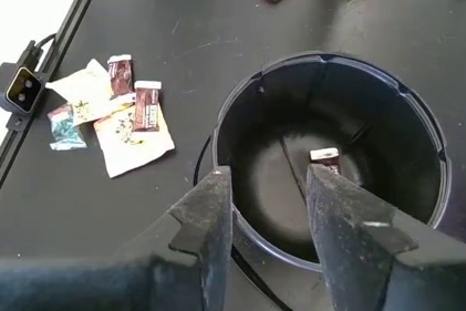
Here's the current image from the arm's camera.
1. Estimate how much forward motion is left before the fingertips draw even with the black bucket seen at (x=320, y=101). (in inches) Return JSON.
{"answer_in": 10}
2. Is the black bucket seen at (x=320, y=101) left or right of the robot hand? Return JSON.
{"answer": "right"}
